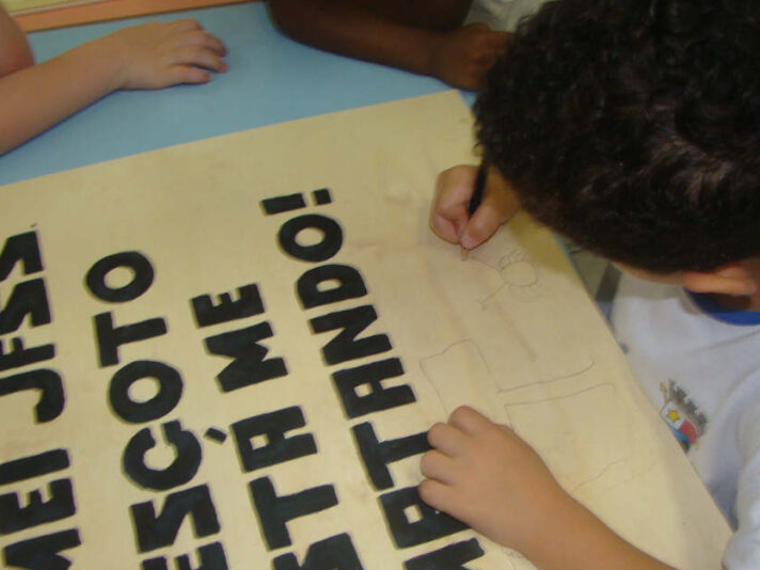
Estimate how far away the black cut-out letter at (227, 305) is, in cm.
71.0
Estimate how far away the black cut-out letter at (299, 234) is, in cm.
75.4
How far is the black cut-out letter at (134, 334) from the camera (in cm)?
69.4
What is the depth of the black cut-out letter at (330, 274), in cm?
72.8
